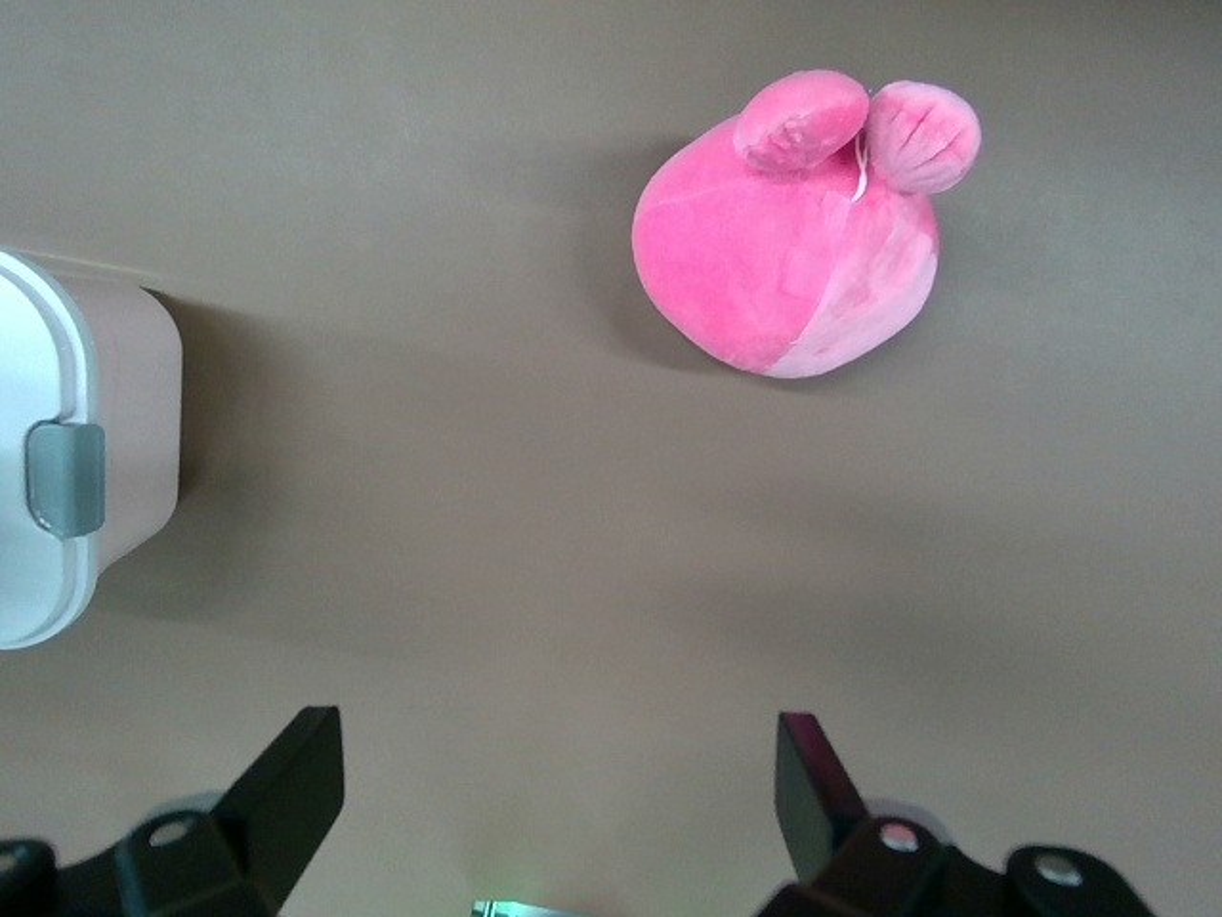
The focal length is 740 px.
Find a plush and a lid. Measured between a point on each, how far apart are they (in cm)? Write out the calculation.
Plush: at (787, 230), depth ~ 38.0 cm
Lid: at (52, 440), depth ~ 40.8 cm
Difference in the image plane ~ 41.7 cm
Depth difference = 40.8 - 38.0 = 2.8 cm
Total distance = sqrt(difference in the image plane**2 + depth difference**2) = sqrt(41.7**2 + 2.8**2) = 41.8 cm
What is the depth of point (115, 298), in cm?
47.1
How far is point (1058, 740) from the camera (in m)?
0.61
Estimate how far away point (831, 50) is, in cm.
49.2
